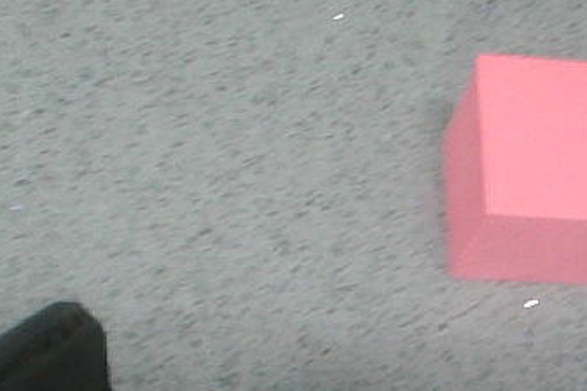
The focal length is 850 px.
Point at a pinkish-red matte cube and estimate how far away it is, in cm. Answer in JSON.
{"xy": [554, 180], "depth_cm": 27.5}
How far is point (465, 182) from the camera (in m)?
0.297
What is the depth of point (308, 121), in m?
0.340
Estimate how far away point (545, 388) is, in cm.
30.5
